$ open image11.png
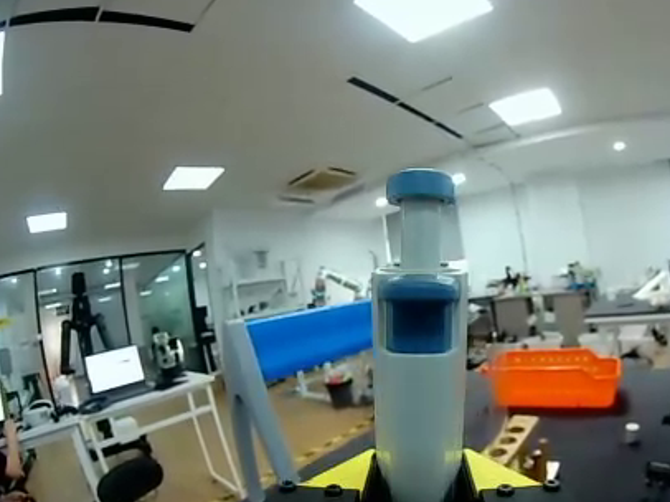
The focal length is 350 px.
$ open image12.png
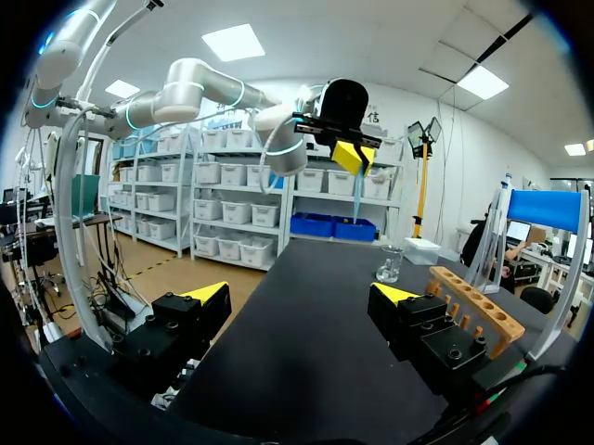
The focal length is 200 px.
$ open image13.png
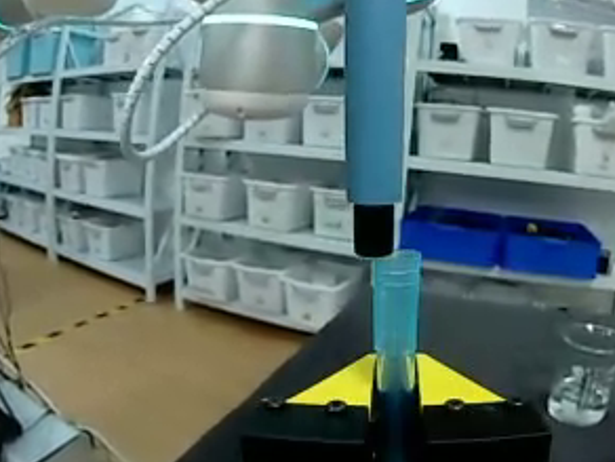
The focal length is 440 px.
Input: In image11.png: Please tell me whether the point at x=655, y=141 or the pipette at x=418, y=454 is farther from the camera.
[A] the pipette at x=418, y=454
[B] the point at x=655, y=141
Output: B
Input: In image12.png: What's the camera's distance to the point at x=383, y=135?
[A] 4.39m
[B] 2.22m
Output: B
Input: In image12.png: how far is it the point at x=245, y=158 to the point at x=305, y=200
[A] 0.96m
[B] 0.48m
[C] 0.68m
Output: A
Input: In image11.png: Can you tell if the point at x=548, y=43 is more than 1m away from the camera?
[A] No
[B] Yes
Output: B
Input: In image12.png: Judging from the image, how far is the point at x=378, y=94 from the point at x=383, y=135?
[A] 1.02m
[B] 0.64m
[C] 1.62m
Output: B
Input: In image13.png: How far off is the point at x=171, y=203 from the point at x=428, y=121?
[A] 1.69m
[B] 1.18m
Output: A
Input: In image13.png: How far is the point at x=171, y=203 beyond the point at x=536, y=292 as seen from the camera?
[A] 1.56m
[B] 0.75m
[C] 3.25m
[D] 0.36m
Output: B
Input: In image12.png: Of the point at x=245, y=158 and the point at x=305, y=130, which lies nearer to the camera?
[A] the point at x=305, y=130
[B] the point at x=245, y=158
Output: A
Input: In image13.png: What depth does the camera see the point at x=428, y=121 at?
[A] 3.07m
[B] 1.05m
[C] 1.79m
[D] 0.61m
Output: C
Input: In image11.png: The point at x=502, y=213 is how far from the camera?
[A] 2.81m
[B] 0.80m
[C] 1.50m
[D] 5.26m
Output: D
